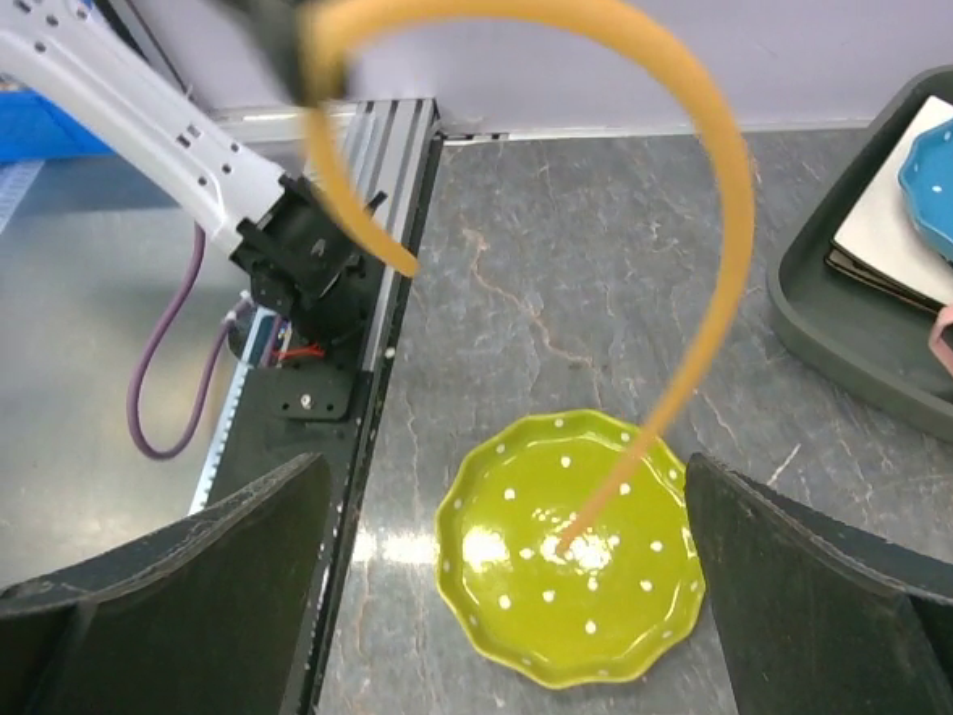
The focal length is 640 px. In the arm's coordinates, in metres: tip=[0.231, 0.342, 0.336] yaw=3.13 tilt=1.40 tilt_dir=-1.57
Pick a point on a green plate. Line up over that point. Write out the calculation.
Green plate: pixel (584, 615)
Where the gripper would land: (551, 656)
Offset right in the picture ≈ 0.024 m
Offset up in the picture ≈ 0.025 m
Picture right, in the arm's axes = (cos(yaw), sin(yaw)) = (cos(3.13), sin(3.13)) = (-1.000, 0.012)
Picture up, in the arm's axes = (-sin(yaw), cos(yaw)) = (-0.012, -1.000)
Move = offset right × picture right + offset up × picture up = 0.024 × (-1.000, 0.012) + 0.025 × (-0.012, -1.000) = (-0.024, -0.025) m
Target = tip + move = (0.231, 0.342) + (-0.024, -0.025) = (0.207, 0.317) m
Length of the move = √((-0.024)² + (-0.025)²) = 0.035 m
Lined up already (within 0.02 m)? 0.035 ≥ 0.02, so no
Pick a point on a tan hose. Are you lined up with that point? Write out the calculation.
Tan hose: pixel (340, 25)
Where the gripper would land: (551, 656)
Offset right in the picture ≈ -0.018 m
Offset up in the picture ≈ 0.043 m
Picture right, in the arm's axes = (cos(yaw), sin(yaw)) = (cos(3.13), sin(3.13)) = (-1.000, 0.012)
Picture up, in the arm's axes = (-sin(yaw), cos(yaw)) = (-0.012, -1.000)
Move = offset right × picture right + offset up × picture up = -0.018 × (-1.000, 0.012) + 0.043 × (-0.012, -1.000) = (0.017, -0.043) m
Target = tip + move = (0.231, 0.342) + (0.017, -0.043) = (0.248, 0.299) m
Length of the move = √(0.017² + (-0.043)²) = 0.046 m
Lined up (within 0.02 m)? 0.046 ≥ 0.02, so no
